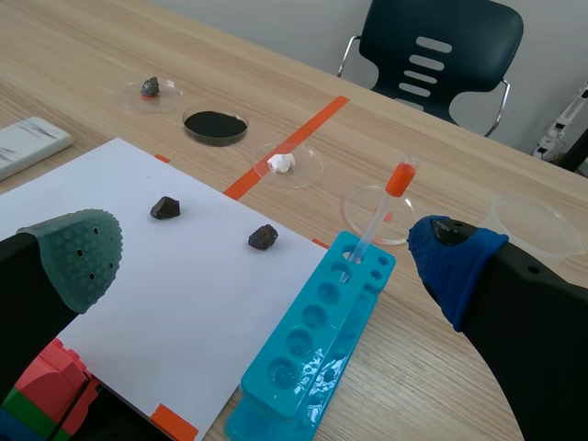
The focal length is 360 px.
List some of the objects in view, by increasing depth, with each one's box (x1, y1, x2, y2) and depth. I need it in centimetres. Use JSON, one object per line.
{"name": "green plastic block", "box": [17, 209, 122, 313], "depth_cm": 9.4}
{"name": "green plastic block", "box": [2, 389, 70, 441], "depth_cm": 20.3}
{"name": "blue test tube rack", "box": [225, 232, 395, 441], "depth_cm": 21.0}
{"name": "red plastic block", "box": [15, 339, 97, 435], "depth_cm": 21.8}
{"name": "test tube with orange cap", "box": [348, 156, 418, 263], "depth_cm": 23.4}
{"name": "white paper sheet", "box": [0, 140, 324, 440], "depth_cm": 33.1}
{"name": "dark brown rock", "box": [248, 224, 278, 250], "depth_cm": 35.6}
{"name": "dark brown rock", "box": [151, 197, 180, 220], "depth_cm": 36.4}
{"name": "white eraser", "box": [0, 118, 74, 181], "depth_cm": 39.4}
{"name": "clear petri dish", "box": [342, 186, 418, 245], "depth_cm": 43.8}
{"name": "white chunk", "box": [267, 153, 295, 174], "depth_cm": 44.9}
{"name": "clear petri dish", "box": [482, 194, 585, 266], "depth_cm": 46.9}
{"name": "clear petri dish", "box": [251, 142, 323, 189], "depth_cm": 47.0}
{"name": "black powder dish", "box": [183, 106, 248, 147], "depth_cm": 49.3}
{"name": "dark brown rock", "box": [141, 77, 160, 98], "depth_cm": 51.5}
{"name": "clear petri dish", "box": [117, 77, 184, 114], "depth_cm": 53.6}
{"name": "dark blue plastic chair", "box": [337, 0, 524, 136], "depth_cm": 113.0}

